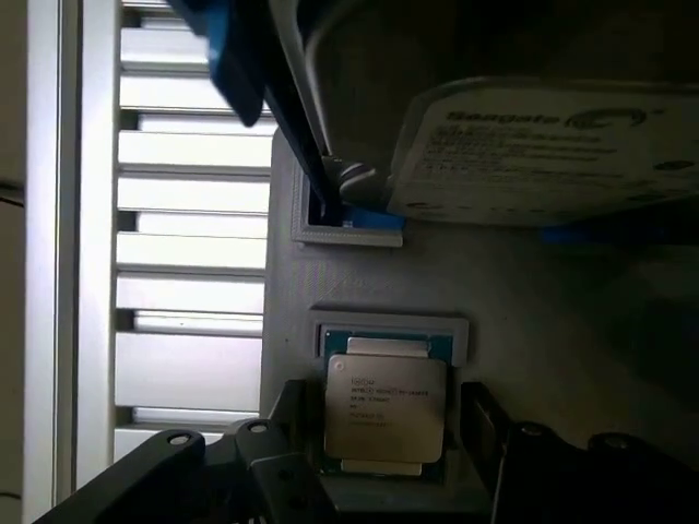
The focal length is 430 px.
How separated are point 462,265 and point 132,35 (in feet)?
0.518

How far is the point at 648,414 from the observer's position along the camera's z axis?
0.531ft

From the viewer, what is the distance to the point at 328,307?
0.535 ft

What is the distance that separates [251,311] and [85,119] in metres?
0.102

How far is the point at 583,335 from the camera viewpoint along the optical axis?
0.162m

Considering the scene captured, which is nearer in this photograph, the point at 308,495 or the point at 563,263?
the point at 308,495

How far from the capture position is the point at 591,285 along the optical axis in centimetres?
16.1

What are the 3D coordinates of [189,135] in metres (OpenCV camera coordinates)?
(-0.063, -0.052, 0.169)

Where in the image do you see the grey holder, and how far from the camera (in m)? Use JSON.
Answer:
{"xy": [360, 278], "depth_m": 0.163}

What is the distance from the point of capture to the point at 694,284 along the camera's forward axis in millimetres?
159

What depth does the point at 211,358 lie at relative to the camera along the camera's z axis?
172 mm

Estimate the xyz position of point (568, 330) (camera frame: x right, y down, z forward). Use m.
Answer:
(0.083, 0.024, 0.162)

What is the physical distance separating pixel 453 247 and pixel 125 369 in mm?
140

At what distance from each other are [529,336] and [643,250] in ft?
0.176

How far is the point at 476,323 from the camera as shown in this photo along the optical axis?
0.163m

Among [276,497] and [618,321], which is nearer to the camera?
[276,497]

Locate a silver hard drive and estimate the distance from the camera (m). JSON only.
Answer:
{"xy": [546, 153], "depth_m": 0.064}

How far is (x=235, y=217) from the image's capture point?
0.170 m

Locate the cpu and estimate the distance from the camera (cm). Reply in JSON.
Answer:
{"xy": [384, 407], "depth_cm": 15.0}

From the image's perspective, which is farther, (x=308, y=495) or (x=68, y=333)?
(x=68, y=333)
